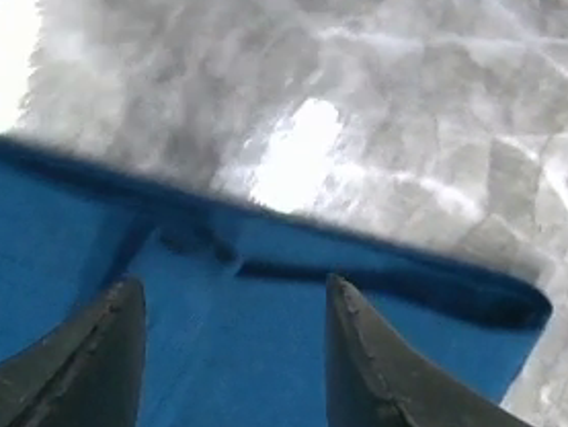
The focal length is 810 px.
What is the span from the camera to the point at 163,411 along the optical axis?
0.712 feet

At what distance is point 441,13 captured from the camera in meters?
0.17

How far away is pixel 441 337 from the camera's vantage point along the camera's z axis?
21.5 cm

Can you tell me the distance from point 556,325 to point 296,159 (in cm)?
9.1

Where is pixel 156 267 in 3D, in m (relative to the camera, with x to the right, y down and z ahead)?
(-0.031, 0.013, 0.195)

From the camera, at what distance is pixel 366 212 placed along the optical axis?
19.7cm

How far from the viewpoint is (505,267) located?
0.691 ft

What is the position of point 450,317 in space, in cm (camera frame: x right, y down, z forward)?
(4.3, 2.7, 21.2)

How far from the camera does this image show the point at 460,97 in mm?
184

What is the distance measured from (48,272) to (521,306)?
0.400 ft

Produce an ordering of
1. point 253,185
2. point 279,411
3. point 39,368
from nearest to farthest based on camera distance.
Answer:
point 39,368
point 253,185
point 279,411

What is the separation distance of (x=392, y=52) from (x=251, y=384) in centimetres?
9.6

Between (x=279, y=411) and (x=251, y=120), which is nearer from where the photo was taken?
(x=251, y=120)

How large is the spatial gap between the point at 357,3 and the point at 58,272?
9.4cm

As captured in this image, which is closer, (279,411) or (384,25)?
(384,25)

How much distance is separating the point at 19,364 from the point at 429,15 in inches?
4.50

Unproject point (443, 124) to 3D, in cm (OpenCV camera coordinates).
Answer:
(3.7, -2.1, 18.7)

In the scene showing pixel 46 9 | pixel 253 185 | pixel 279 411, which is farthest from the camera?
pixel 279 411

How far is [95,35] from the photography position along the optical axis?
0.17m

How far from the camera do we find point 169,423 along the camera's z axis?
219 millimetres

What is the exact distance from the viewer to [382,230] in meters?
0.20

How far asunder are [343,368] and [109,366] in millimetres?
34

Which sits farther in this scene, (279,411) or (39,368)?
(279,411)
